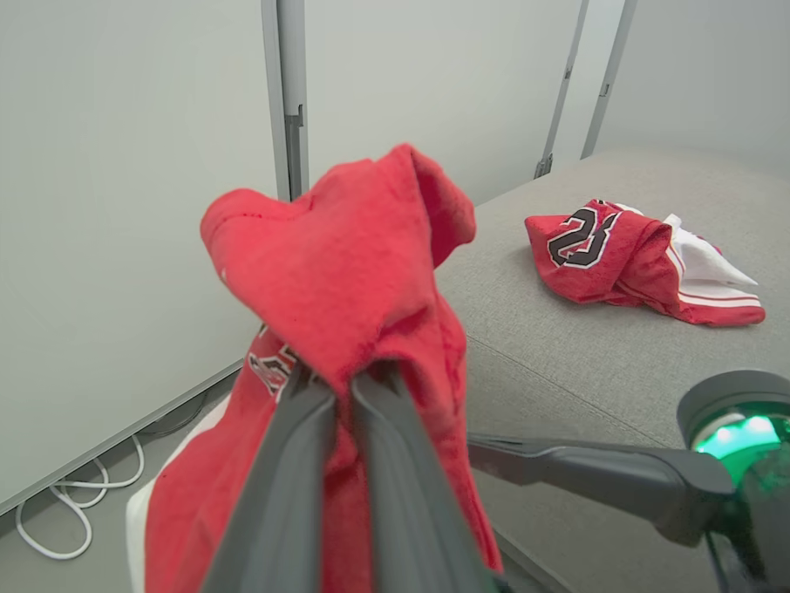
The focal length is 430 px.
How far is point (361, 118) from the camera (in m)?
0.780
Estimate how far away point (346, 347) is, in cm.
7.9
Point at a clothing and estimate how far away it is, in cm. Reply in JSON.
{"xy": [620, 258], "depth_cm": 40.7}
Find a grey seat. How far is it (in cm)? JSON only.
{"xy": [582, 369], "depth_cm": 40.0}
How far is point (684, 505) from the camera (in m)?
0.110
